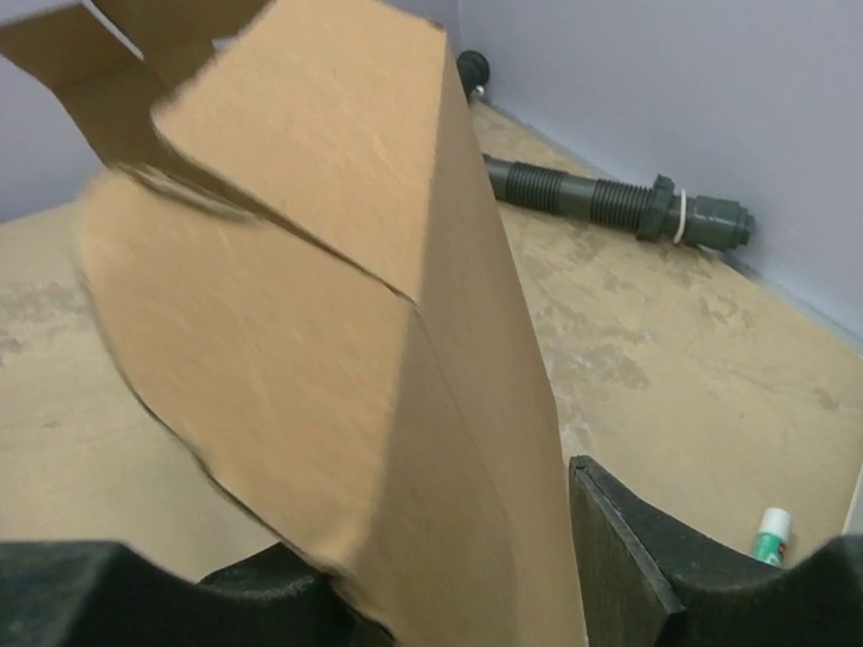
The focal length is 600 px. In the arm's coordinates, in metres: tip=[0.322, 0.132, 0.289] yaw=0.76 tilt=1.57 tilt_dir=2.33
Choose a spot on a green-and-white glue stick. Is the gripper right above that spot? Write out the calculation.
Green-and-white glue stick: pixel (772, 538)
Spot straight below the gripper: below the image
Offset right in the image ≈ 0.183 m
Offset up in the image ≈ 0.097 m
Image right, in the arm's axes = (cos(yaw), sin(yaw)) = (cos(0.76), sin(0.76)) = (0.725, 0.689)
Image up, in the arm's axes = (-sin(yaw), cos(yaw)) = (-0.689, 0.725)
Move = offset right * image right + offset up * image up = 0.183 * (0.725, 0.689) + 0.097 * (-0.689, 0.725) = (0.066, 0.196) m
New position = tip + move = (0.322, 0.132) + (0.066, 0.196) = (0.388, 0.328) m
Length of the move = sqrt(0.066^2 + 0.196^2) = 0.207 m
Lined up (within 0.02 m)? 0.207 >= 0.02, so no
